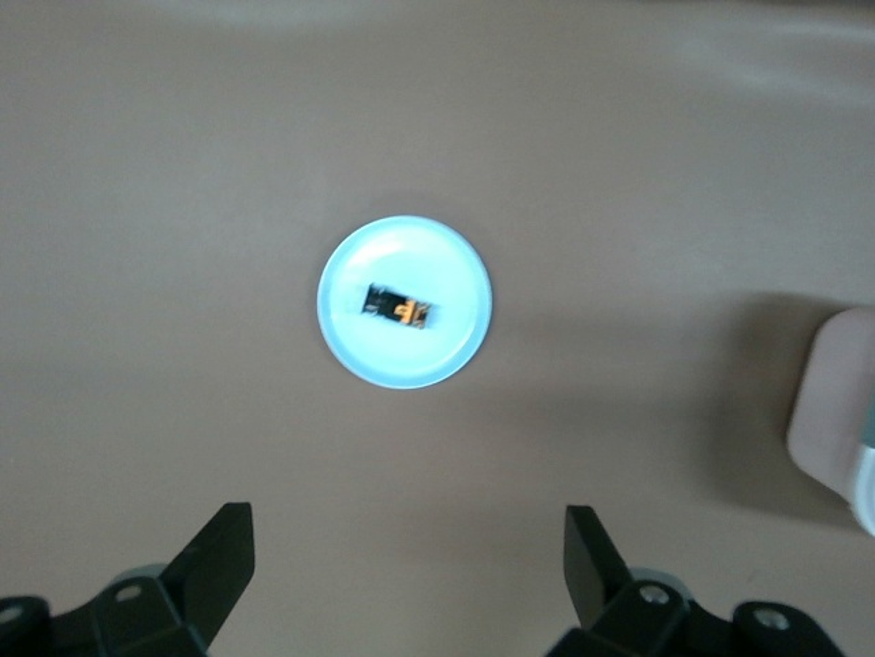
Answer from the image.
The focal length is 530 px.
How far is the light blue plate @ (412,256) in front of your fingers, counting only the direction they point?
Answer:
About 16.7 inches, forward only.
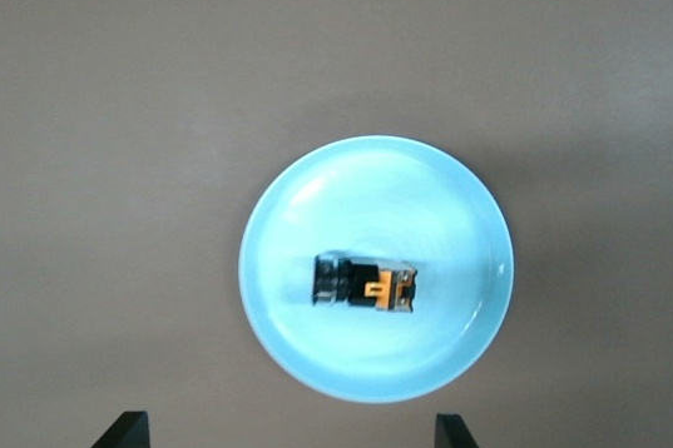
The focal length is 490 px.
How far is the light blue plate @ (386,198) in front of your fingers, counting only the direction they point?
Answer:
About 7.0 inches, forward only.
